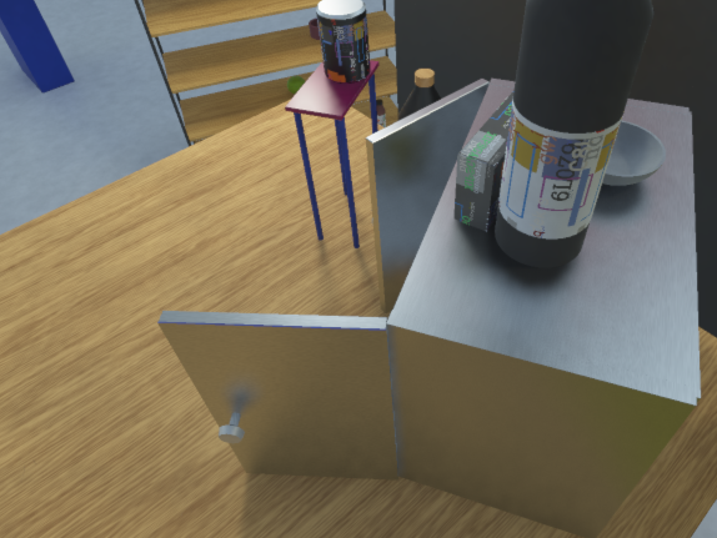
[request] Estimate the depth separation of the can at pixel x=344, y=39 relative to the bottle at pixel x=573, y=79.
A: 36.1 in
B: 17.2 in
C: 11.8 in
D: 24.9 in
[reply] B
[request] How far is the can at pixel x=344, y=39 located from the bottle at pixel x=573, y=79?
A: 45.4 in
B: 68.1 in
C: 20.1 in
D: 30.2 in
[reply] C
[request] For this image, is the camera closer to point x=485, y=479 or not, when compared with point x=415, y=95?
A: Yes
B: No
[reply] A
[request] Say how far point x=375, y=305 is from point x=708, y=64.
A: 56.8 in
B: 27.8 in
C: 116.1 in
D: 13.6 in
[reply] B
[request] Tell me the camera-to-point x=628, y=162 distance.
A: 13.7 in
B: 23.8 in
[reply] B
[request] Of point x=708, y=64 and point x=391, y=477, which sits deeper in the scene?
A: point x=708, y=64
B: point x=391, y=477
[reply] A
